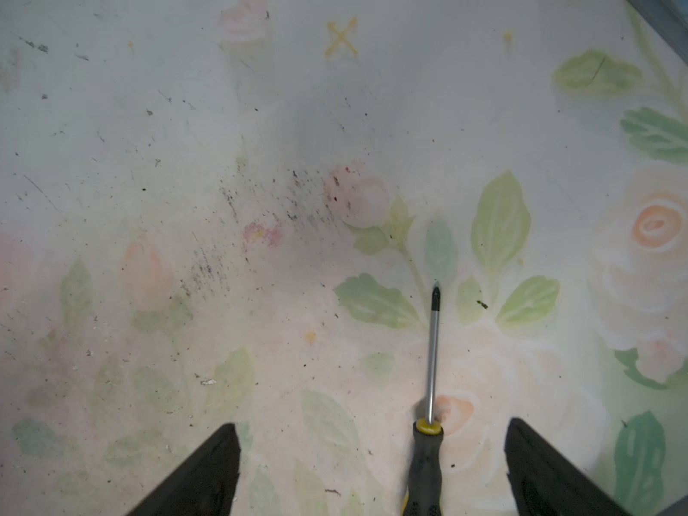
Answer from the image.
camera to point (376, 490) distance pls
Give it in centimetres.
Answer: 17.9
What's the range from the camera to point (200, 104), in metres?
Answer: 0.208
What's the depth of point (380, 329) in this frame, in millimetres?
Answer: 177
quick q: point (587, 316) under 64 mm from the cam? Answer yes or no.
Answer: no
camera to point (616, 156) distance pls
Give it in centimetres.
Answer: 14.4
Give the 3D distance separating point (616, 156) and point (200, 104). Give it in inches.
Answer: 10.0
